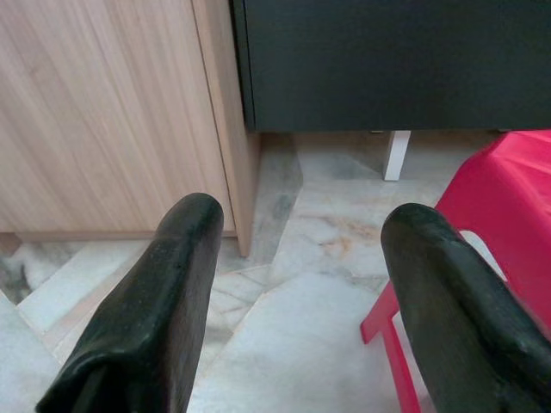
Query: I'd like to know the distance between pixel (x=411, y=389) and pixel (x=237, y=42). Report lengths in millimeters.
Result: 604 mm
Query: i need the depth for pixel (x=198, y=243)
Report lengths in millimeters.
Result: 78 mm
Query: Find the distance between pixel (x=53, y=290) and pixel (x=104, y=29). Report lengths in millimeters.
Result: 546 mm
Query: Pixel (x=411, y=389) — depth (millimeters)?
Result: 446 mm
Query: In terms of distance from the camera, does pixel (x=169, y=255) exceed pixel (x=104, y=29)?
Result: nope
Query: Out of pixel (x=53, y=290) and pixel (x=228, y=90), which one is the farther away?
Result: pixel (x=53, y=290)
